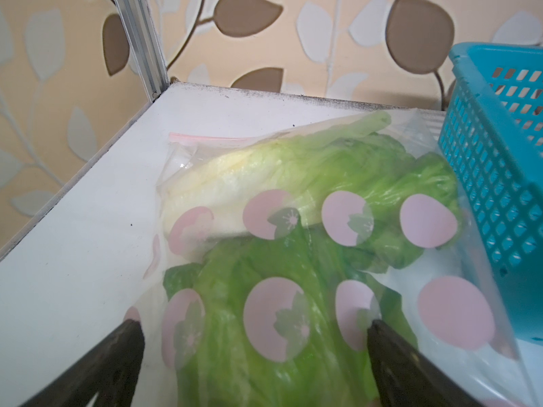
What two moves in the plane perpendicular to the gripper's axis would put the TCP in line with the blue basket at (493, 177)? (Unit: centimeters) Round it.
right 17, up 3
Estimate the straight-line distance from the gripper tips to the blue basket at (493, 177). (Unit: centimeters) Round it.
19
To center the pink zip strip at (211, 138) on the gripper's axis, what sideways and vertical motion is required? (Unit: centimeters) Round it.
left 6, up 2
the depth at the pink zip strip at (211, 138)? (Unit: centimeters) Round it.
31
